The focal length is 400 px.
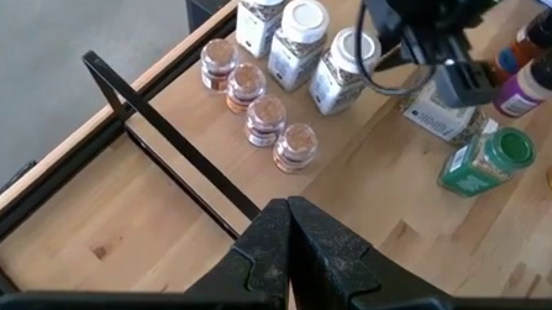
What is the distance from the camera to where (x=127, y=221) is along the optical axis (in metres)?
0.447

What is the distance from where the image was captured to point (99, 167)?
1.523 ft

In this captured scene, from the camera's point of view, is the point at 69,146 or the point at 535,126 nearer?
the point at 69,146

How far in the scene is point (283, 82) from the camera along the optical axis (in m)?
0.462

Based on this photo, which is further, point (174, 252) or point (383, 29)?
point (174, 252)

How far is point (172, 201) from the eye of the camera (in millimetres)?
461

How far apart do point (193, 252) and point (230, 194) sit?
18.7 centimetres

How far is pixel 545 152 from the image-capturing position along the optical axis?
545 millimetres

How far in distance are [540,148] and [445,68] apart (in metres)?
0.300

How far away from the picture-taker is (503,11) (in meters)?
0.626

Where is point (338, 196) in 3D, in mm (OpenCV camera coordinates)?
(74, 50, 488)

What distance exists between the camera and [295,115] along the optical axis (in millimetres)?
468

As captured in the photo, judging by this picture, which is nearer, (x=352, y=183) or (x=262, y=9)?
(x=262, y=9)

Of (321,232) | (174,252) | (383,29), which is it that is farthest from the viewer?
(174,252)

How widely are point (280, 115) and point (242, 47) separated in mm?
137

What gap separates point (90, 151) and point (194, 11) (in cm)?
62.3

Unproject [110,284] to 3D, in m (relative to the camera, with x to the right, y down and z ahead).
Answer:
(-0.180, 0.140, 0.422)

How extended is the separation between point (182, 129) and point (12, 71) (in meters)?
1.335

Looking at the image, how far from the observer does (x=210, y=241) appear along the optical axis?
17.76 inches

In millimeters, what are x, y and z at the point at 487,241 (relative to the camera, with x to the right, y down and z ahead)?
(247, 101, 491)

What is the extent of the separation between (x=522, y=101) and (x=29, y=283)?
605 millimetres

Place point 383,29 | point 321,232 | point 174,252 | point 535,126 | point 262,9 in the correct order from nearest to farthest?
point 321,232
point 383,29
point 262,9
point 174,252
point 535,126

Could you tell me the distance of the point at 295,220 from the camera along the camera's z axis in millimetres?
88
